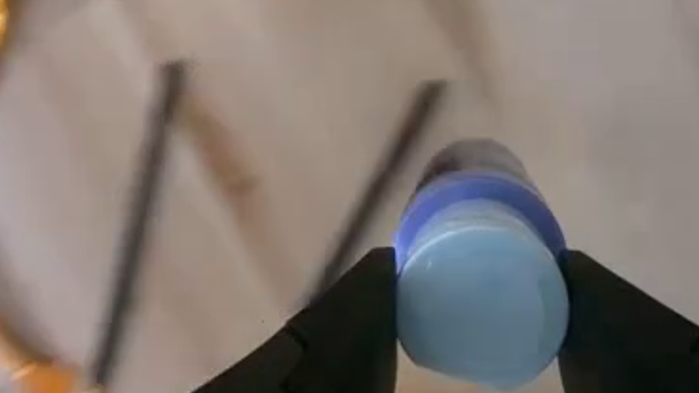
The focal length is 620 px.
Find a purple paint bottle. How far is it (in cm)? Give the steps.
Location: (477, 287)
Edge pixels: (396, 267), (559, 261)
Size in pixels = sqrt((559 - 396)**2 + (267 - 261)**2) = 163 px
Real size ~ 2.5 cm
Distance = focal length * real size / size in pixels = 620 * 2.5 / 163 = 9.5 cm
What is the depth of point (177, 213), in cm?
23.2
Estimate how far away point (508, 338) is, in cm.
9.4
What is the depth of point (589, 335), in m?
0.09
